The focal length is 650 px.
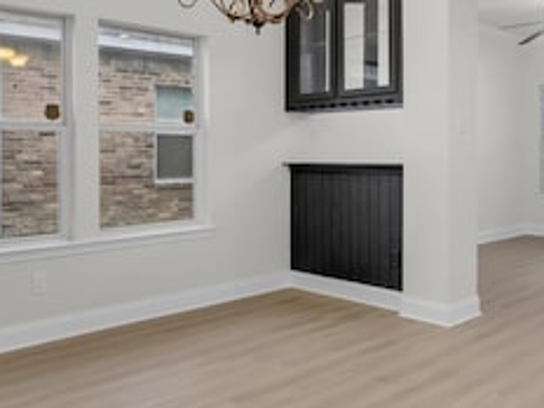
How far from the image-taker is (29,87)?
4.32 meters

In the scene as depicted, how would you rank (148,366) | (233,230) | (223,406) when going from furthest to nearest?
(233,230), (148,366), (223,406)

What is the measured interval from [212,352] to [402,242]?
5.35ft

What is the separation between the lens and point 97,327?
455cm

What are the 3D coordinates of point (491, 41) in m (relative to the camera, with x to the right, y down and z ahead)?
(2.86, -2.12, 8.02)

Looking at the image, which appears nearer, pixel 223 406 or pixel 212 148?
pixel 223 406

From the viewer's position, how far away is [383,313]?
4.78 m

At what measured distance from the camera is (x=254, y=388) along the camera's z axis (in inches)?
134

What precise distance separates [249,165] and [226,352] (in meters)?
1.84

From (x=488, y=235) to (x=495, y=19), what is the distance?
2.73m

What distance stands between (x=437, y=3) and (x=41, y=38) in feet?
8.66

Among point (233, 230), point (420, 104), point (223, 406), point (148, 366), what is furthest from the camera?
point (233, 230)

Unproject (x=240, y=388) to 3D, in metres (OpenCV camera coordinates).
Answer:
(-0.14, 0.92, 3.41)

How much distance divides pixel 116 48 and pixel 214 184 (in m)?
1.24

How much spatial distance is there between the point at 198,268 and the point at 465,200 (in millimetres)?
2069

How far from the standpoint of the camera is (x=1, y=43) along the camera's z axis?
13.9 ft

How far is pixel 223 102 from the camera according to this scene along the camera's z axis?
5158 millimetres

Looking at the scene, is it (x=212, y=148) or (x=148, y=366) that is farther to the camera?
(x=212, y=148)

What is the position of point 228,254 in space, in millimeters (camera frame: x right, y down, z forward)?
(-316, 384, 5264)

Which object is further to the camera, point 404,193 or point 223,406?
point 404,193

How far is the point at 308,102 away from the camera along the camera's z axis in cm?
530

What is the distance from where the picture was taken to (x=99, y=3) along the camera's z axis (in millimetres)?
4415

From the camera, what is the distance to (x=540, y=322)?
4393 mm
